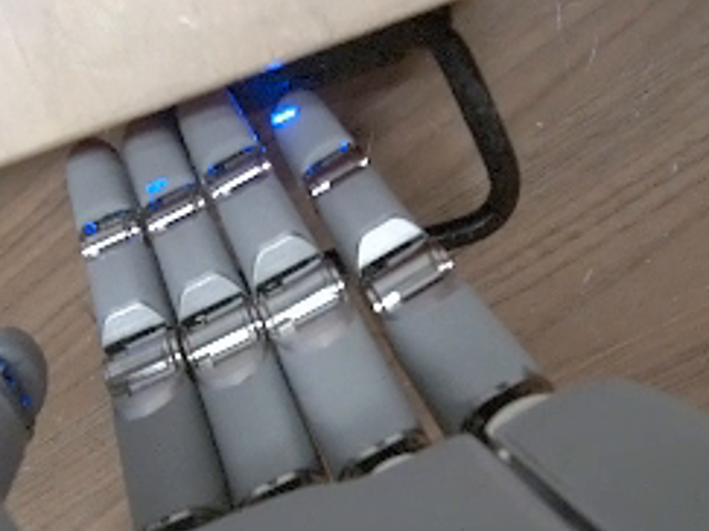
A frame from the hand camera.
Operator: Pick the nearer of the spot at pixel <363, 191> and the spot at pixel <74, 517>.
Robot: the spot at pixel <363, 191>
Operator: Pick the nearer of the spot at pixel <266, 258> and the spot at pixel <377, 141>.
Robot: the spot at pixel <266, 258>
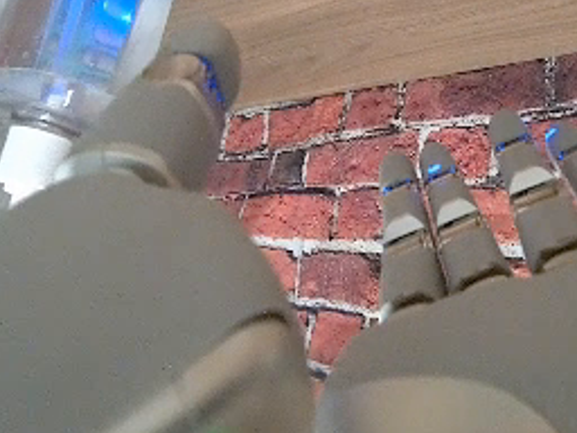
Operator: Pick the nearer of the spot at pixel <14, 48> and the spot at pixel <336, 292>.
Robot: the spot at pixel <14, 48>
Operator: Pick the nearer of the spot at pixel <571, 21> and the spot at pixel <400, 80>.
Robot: the spot at pixel <571, 21>
